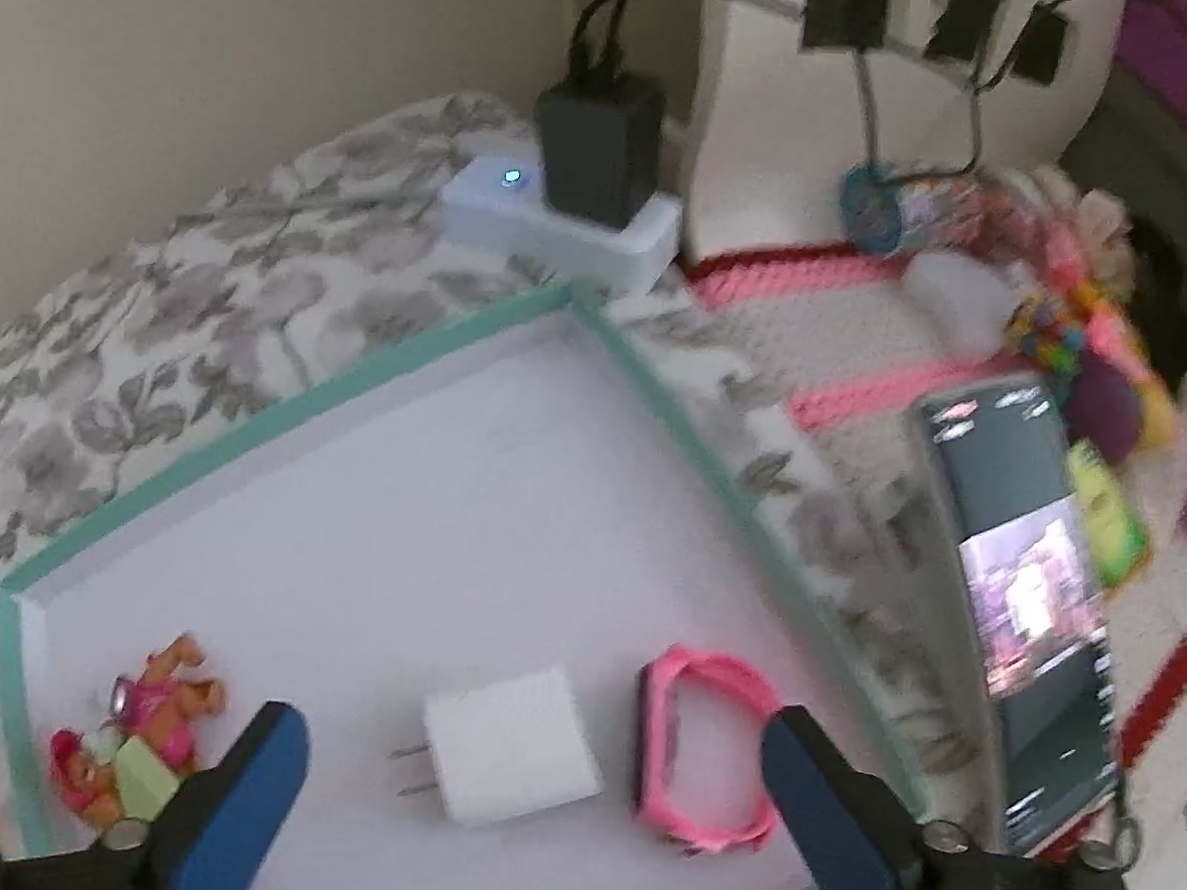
Operator: To check whether a tray fits between them, you run a ruler from the phone toward the white plug adapter. Which way in the picture does it point, right or left?
Robot: left
Operator: Along the camera's left-right direction, which way would the phone have to move to get closer to the black charger: left or right?
Robot: left
